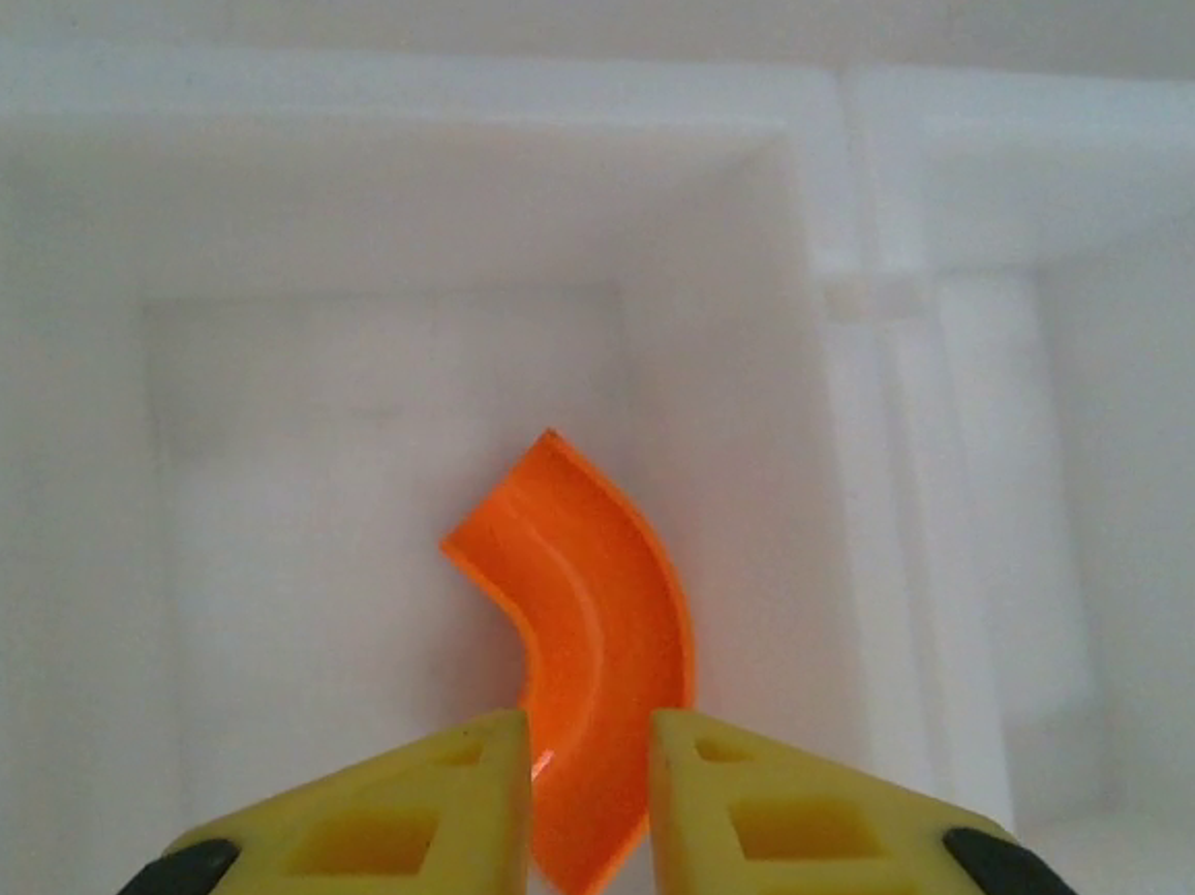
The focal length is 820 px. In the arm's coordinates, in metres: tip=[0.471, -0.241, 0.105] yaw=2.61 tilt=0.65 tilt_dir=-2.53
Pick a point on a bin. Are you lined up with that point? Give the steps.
Bin: pixel (803, 368)
Spot straight below the gripper: (473, 666)
Offset right in the picture ≈ 0.036 m
Offset up in the picture ≈ 0.049 m
Picture right, in the arm's axes = (cos(yaw), sin(yaw)) = (cos(2.61), sin(2.61)) = (-0.862, 0.507)
Picture up, in the arm's axes = (-sin(yaw), cos(yaw)) = (-0.507, -0.862)
Move = offset right × picture right + offset up × picture up = 0.036 × (-0.862, 0.507) + 0.049 × (-0.507, -0.862) = (-0.056, -0.024) m
Target = tip + move = (0.471, -0.241) + (-0.056, -0.024) = (0.415, -0.265) m
Distance to move = √((-0.056)² + (-0.024)²) = 0.061 m
Lined up (within 0.02 m)? 0.061 ≥ 0.02, so no
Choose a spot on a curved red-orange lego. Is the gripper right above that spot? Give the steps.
Curved red-orange lego: pixel (586, 616)
Spot straight below the gripper: (473, 666)
Offset right in the picture ≈ 0.015 m
Offset up in the picture ≈ 0.011 m
Picture right, in the arm's axes = (cos(yaw), sin(yaw)) = (cos(2.61), sin(2.61)) = (-0.862, 0.507)
Picture up, in the arm's axes = (-sin(yaw), cos(yaw)) = (-0.507, -0.862)
Move = offset right × picture right + offset up × picture up = 0.015 × (-0.862, 0.507) + 0.011 × (-0.507, -0.862) = (-0.019, -0.002) m
Target = tip + move = (0.471, -0.241) + (-0.019, -0.002) = (0.452, -0.243) m
Distance to move = √((-0.019)² + (-0.002)²) = 0.019 m
Lined up (within 0.02 m)? 0.019 < 0.02, so yes
